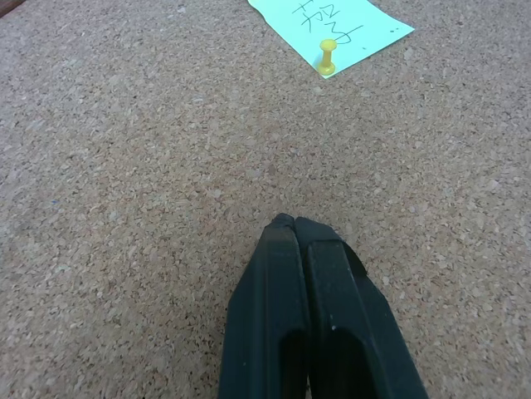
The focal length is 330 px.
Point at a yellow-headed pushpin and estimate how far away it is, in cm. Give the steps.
Location: (328, 57)
Edge pixels: (325, 74), (328, 39)
Size in the image = sqrt((328 - 325)^2 + (74 - 39)^2) = 35 px
Physical size ≈ 1.4 cm
Distance from the camera = focal length * physical size / size in the image = 330 * 1.4 / 35 = 13.2 cm
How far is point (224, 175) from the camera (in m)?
0.120
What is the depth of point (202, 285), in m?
0.101
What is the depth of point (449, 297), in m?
0.099
